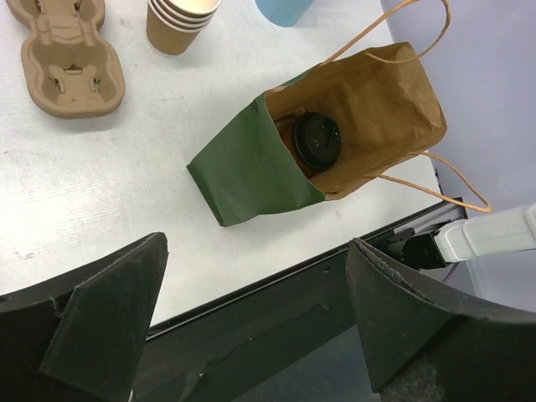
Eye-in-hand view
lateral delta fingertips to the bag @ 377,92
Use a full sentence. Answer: I need to move sideways to line up with the bag @ 377,92, and the move is 5.7 inches right.
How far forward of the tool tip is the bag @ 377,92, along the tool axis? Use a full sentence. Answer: The forward offset of the bag @ 377,92 from the gripper's fingertips along the approach axis is 11.9 inches.
